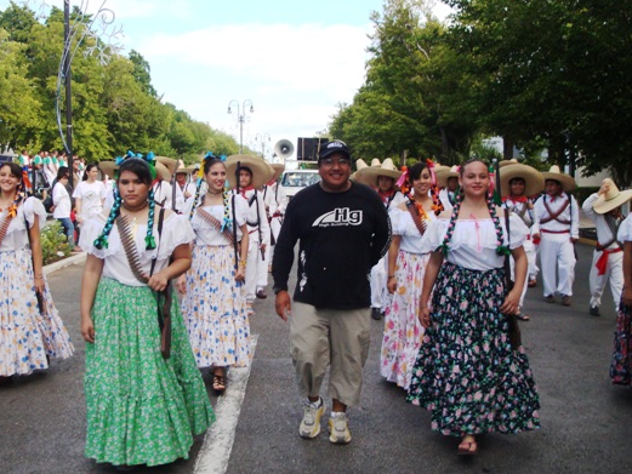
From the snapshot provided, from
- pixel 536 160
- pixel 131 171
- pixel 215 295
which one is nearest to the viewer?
pixel 131 171

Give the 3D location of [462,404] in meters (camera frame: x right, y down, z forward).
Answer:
(0.90, 1.02, 4.58)

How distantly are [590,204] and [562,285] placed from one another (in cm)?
197

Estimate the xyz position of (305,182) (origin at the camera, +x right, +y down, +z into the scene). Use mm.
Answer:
(-349, -1709, 23287)

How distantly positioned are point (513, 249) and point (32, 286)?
4000mm

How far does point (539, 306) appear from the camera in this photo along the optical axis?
34.4 feet

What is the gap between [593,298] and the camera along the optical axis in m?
9.87

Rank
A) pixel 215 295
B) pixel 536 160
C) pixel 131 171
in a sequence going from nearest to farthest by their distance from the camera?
pixel 131 171 < pixel 215 295 < pixel 536 160

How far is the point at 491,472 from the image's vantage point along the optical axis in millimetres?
4385

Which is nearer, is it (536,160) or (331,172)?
(331,172)

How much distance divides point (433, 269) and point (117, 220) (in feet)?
6.65

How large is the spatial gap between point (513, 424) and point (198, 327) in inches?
106

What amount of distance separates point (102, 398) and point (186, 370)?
583mm

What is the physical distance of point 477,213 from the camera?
15.6 ft

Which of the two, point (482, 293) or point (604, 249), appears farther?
point (604, 249)

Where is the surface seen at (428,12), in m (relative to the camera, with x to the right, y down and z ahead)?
(5.41, -10.80, 36.11)

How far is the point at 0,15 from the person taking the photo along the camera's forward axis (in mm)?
62421

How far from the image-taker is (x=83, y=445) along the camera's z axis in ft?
15.4

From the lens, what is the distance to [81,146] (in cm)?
4407

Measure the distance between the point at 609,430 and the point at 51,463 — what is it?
3.69m

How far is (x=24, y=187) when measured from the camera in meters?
6.42

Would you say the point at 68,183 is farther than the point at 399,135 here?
No

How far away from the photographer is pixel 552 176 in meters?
10.4
